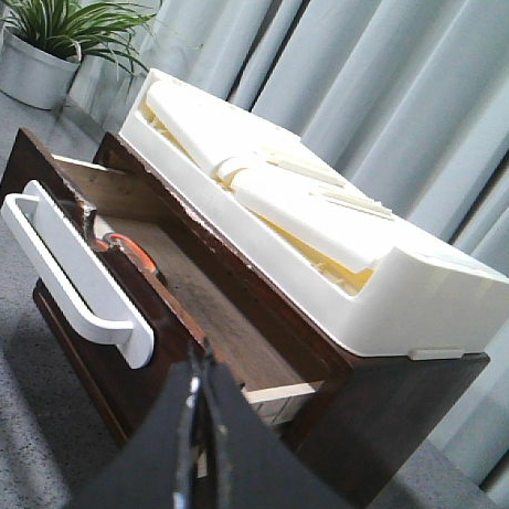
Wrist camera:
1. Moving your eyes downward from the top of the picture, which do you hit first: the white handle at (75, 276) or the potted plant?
The potted plant.
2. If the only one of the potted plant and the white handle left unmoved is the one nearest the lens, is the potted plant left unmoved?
No.
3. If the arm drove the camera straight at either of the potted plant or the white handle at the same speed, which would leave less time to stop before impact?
The white handle.
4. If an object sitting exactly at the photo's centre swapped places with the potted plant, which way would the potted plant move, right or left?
Right.
